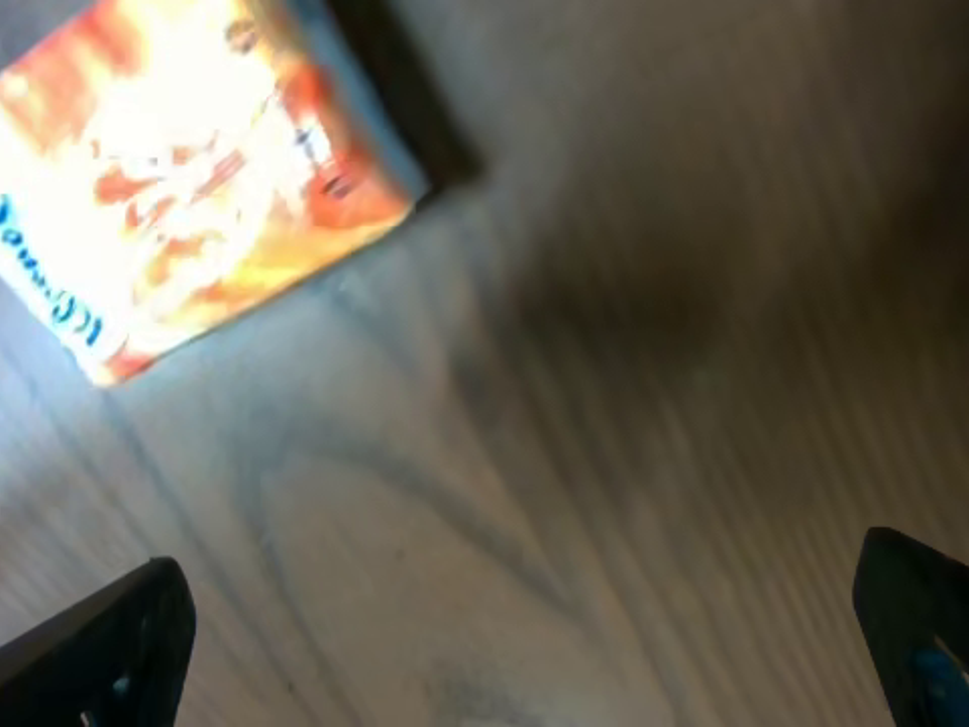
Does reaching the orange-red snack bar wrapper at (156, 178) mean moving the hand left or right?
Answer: Going by the photo, left.
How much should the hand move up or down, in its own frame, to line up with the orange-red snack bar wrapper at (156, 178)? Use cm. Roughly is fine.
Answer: It's 5 cm up.
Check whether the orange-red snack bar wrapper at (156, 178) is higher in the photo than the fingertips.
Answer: Yes.
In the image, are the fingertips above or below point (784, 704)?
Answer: The fingertips appear above point (784, 704) in the image.
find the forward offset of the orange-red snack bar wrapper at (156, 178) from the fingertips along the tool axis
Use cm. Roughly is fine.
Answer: Around 4 cm forward.
